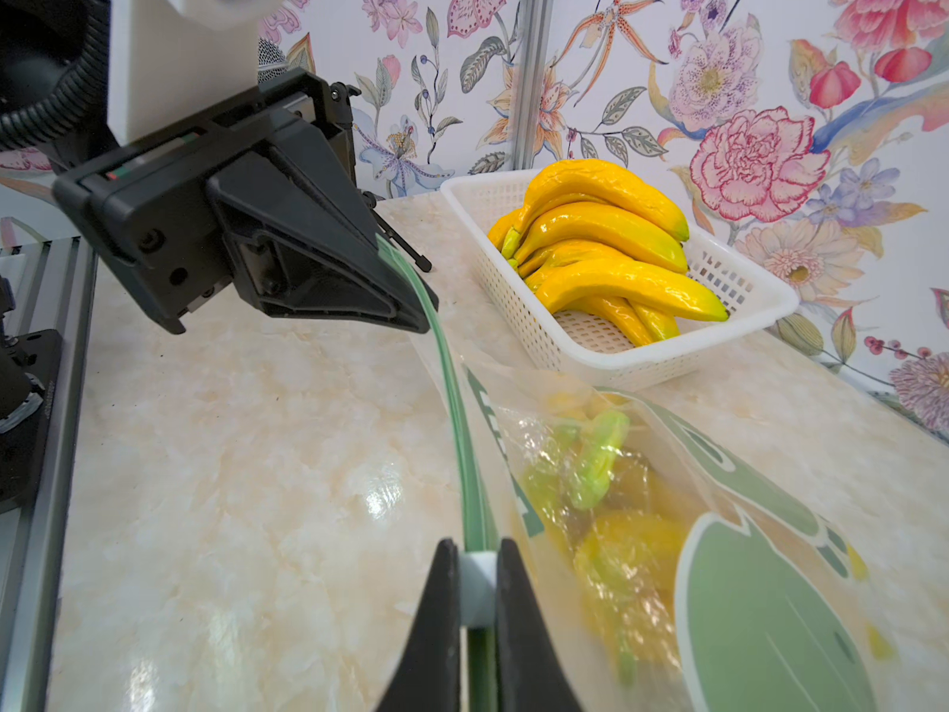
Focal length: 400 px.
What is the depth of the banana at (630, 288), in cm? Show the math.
Real size ≈ 16.3 cm
Edges: (540, 284), (713, 293)
Size in pixels = √((713 - 540)² + (293 - 284)²) = 173 px
Distance from the camera = focal length × real size / size in pixels = 400 × 16.3 / 173 = 37.7 cm
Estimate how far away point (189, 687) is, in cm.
22.9
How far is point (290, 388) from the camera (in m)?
0.390
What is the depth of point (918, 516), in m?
0.340
